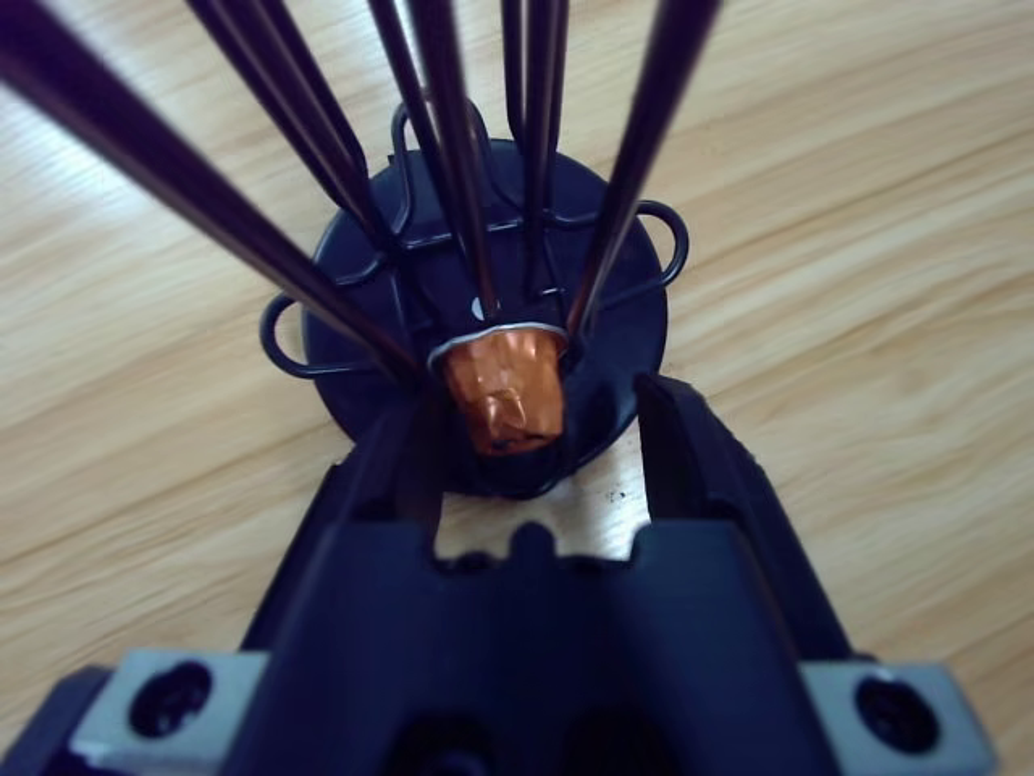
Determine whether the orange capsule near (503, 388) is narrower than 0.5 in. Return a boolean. False
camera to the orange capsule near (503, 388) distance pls The orange capsule near (503, 388) sits about 11.1 cm away.
